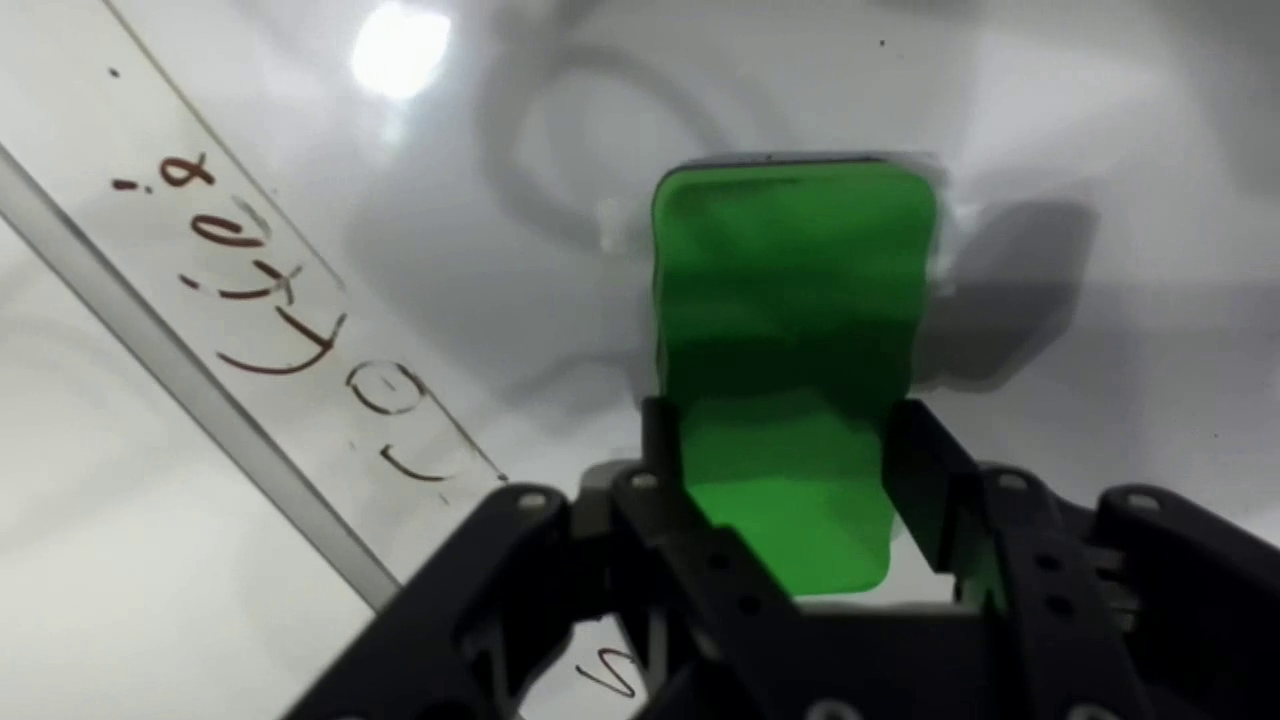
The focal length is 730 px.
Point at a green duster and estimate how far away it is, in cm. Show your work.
Position in the image: (795, 270)
Edge pixels: (659, 378), (910, 378)
Size in pixels = 910 - 659 = 251 px
True size ≈ 5.6 cm
Depth = focal length × true size / size in pixels = 730 × 5.6 / 251 = 16.3 cm
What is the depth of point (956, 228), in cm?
16.3
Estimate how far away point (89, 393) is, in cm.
20.2
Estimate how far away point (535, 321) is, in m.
0.181
